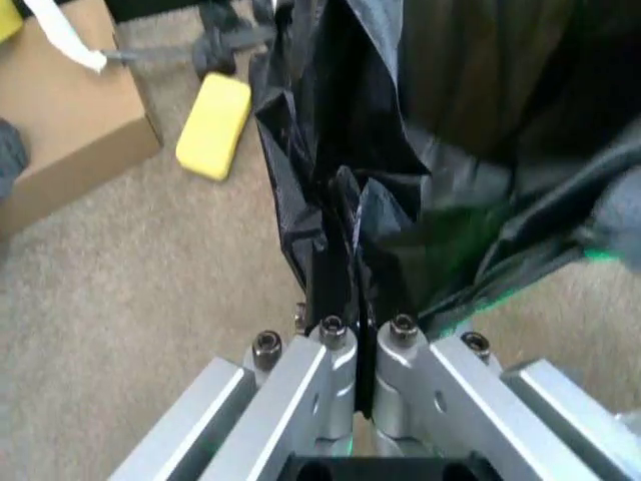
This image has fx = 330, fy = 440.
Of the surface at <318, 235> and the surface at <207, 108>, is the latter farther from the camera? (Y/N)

Y

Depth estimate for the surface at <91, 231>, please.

456mm

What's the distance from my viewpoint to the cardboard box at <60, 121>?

421mm

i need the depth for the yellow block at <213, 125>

481mm

